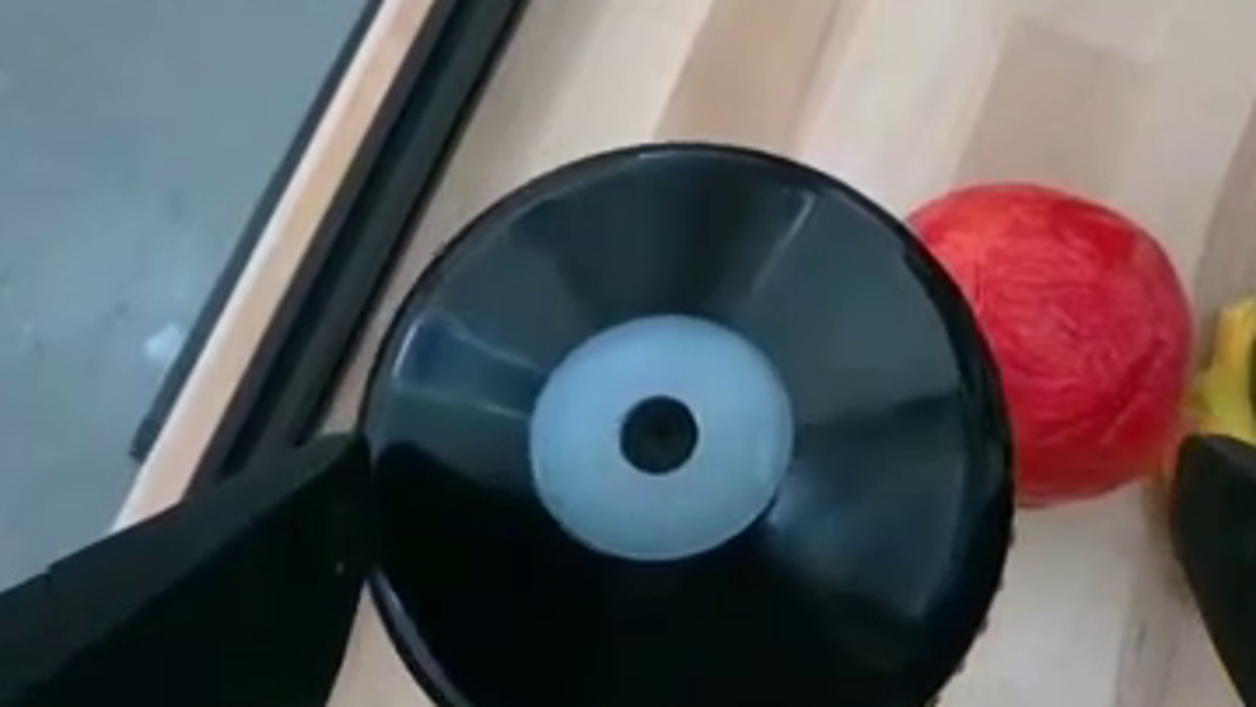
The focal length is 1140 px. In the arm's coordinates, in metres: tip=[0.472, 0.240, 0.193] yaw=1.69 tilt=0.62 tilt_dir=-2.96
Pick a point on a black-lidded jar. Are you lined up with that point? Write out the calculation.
Black-lidded jar: at (687, 474)
Going straight down, the gripper lands at: (783, 478)
Gap right in the picture ≈ -0.009 m
Gap up in the picture ≈ 0.000 m
Picture right, in the arm's axes = (cos(yaw), sin(yaw)) = (cos(1.69), sin(1.69)) = (-0.119, 0.993)
Picture up, in the arm's axes = (-sin(yaw), cos(yaw)) = (-0.993, -0.119)
Move = gap right * picture right + gap up * picture up = -0.009 * (-0.119, 0.993) + 0.000 * (-0.993, -0.119) = (0.001, -0.009) m
Goal = tip + move = (0.472, 0.240) + (0.001, -0.009) = (0.473, 0.231) m
Distance to move = sqrt(0.001^2 + (-0.009)^2) = 0.009 m
Lined up (within 0.02 m)? 0.009 < 0.02, so yes
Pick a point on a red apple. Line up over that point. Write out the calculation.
Red apple: at (1068, 334)
Going straight down, the gripper lands at: (783, 478)
Gap right in the picture ≈ 0.069 m
Gap up in the picture ≈ 0.043 m
Picture right, in the arm's axes = (cos(yaw), sin(yaw)) = (cos(1.69), sin(1.69)) = (-0.119, 0.993)
Picture up, in the arm's axes = (-sin(yaw), cos(yaw)) = (-0.993, -0.119)
Move = gap right * picture right + gap up * picture up = 0.069 * (-0.119, 0.993) + 0.043 * (-0.993, -0.119) = (-0.051, 0.063) m
Goal = tip + move = (0.472, 0.240) + (-0.051, 0.063) = (0.421, 0.303) m
Distance to move = sqrt((-0.051)^2 + 0.063^2) = 0.081 m
Lined up to begin with (within 0.02 m)? 0.081 >= 0.02, so no
